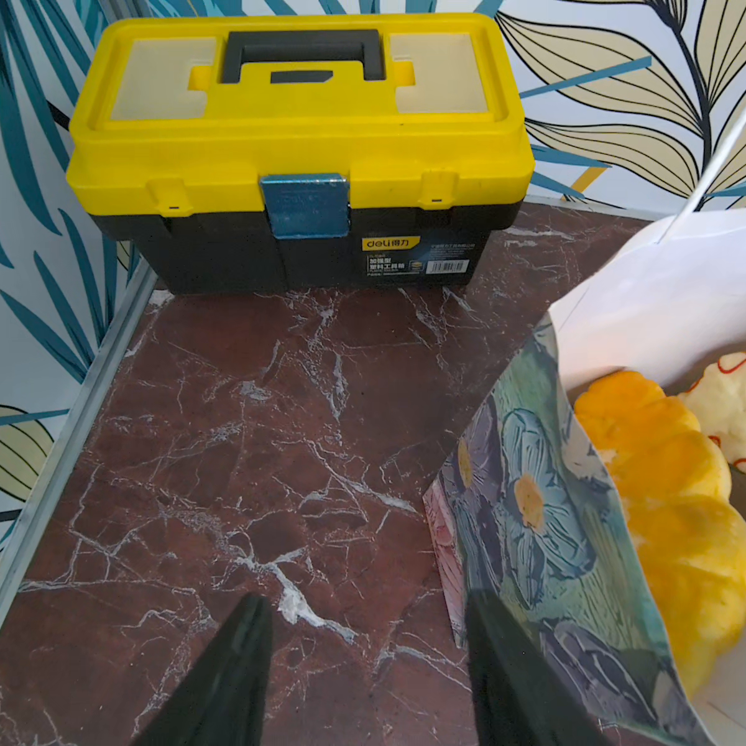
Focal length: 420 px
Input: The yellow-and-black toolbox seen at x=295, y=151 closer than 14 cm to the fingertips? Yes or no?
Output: no
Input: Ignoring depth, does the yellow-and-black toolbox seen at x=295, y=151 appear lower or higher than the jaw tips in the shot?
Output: higher
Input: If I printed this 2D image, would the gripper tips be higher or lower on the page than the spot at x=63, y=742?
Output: higher
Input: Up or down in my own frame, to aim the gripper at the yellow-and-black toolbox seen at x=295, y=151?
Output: up
